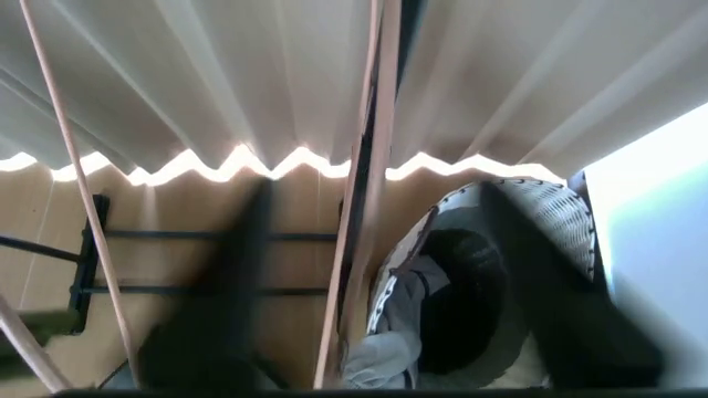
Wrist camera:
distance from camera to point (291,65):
0.695m
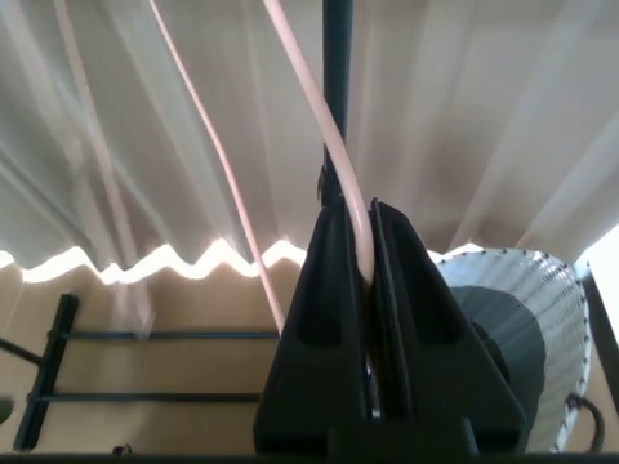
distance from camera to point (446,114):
0.791m
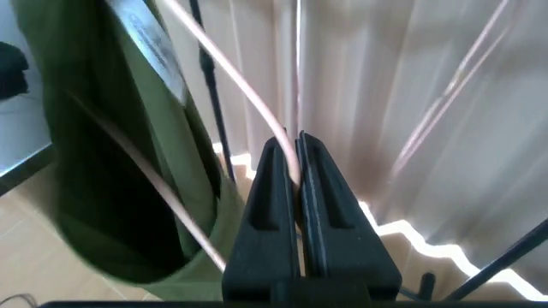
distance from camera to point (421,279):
1.050m
